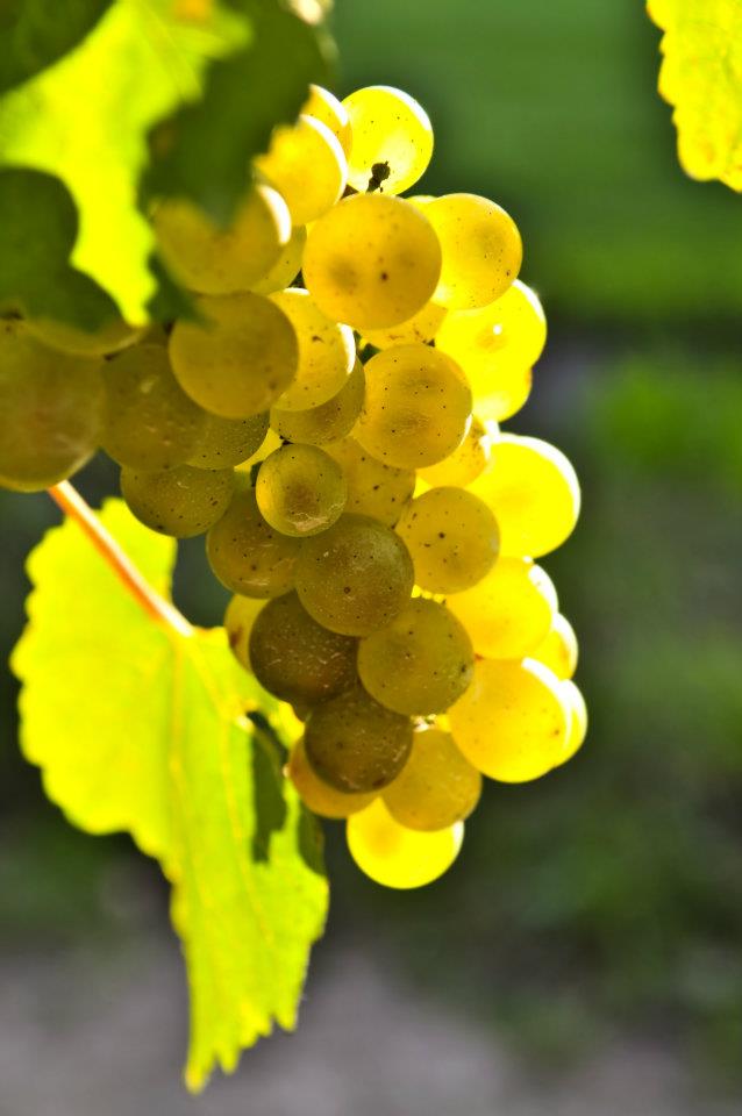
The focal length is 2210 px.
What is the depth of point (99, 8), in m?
0.188
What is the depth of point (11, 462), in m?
0.207
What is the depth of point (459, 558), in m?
0.244
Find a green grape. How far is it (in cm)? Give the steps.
Position in the image: (371, 262)
Opposite edges: (311, 291), (433, 231)
Span in the image = √((433 − 311)² + (291 − 231)²) = 136 px
Physical span ≈ 1.3 cm
Depth = focal length × physical span ÷ span in the image = 2210 × 1.3 ÷ 136 = 21.1 cm
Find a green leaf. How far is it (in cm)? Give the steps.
Position in the image: (176, 775)
Opposite edges: (59, 529), (287, 1027)
Span in the image = √((287 − 59)² + (1027 − 529)²) = 548 px
Physical span ≈ 7.5 cm
Depth = focal length × physical span ÷ span in the image = 2210 × 7.5 ÷ 548 = 30.2 cm
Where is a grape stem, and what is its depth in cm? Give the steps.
Position in the image: (119, 559)
Opposite edges: (55, 485), (183, 635)
Span in the image = √((183 − 55)² + (635 − 485)²) = 197 px
Physical span ≈ 2.5 cm
Depth = focal length × physical span ÷ span in the image = 2210 × 2.5 ÷ 197 = 28.0 cm
